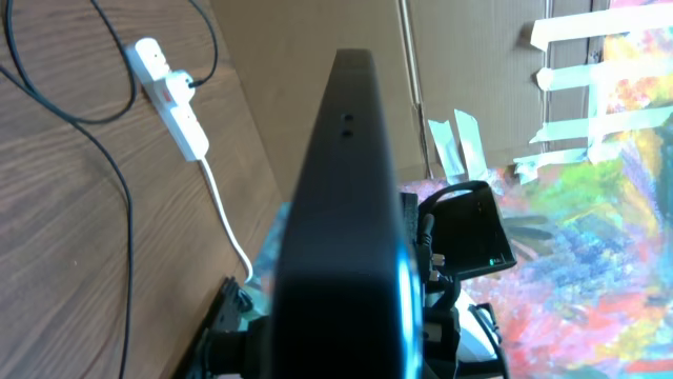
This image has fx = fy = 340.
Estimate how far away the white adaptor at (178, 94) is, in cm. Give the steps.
True size ≈ 6.5 cm
Endpoints: (156, 107), (191, 87)
Size in pixels = √((191 - 156)² + (107 - 87)²) = 40 px
Distance from the camera = focal length · true size / size in pixels = 340 · 6.5 / 40 = 55.2 cm
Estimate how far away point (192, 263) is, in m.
0.586
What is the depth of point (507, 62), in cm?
80.8
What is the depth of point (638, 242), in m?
1.023
